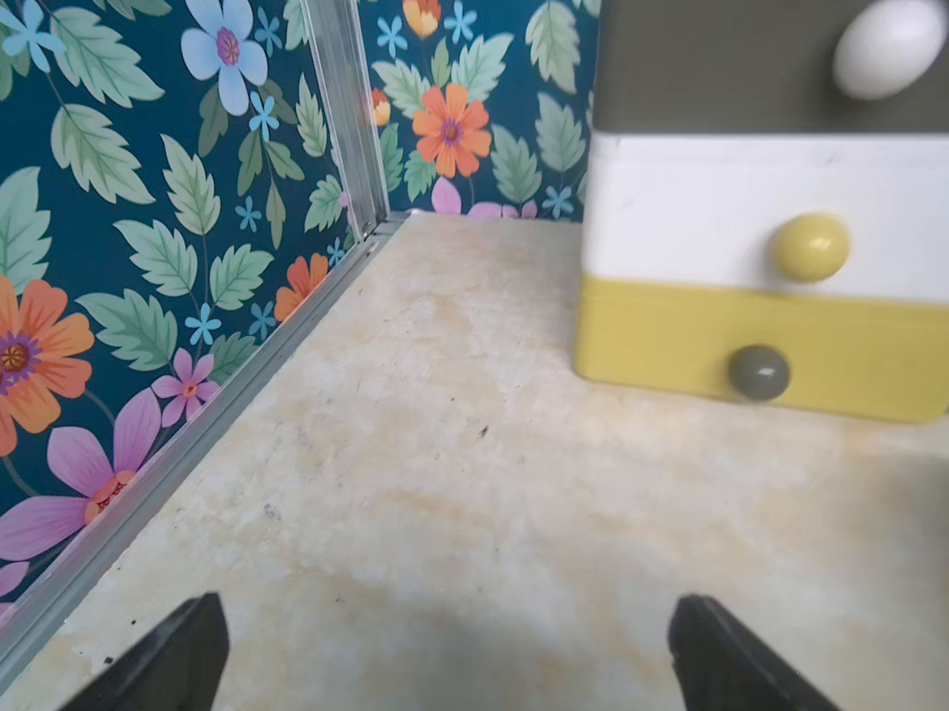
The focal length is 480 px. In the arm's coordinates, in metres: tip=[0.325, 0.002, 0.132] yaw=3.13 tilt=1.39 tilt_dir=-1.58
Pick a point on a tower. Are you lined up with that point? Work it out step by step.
Tower: at (835, 216)
Going straight down, the gripper lands: below the picture
Gap right in the picture ≈ 0.161 m
Gap up in the picture ≈ 0.150 m
Picture right, in the arm's axes = (cos(yaw), sin(yaw)) = (cos(3.13), sin(3.13)) = (-1.000, 0.012)
Picture up, in the arm's axes = (-sin(yaw), cos(yaw)) = (-0.012, -1.000)
Move = gap right × picture right + gap up × picture up = 0.161 × (-1.000, 0.012) + 0.150 × (-0.012, -1.000) = (-0.163, -0.148) m
New position = tip + move = (0.325, 0.002) + (-0.163, -0.148) = (0.162, -0.146) m
Length of the move = √((-0.163)² + (-0.148)²) = 0.220 m
Lined up (within 0.02 m)? 0.220 ≥ 0.02, so no
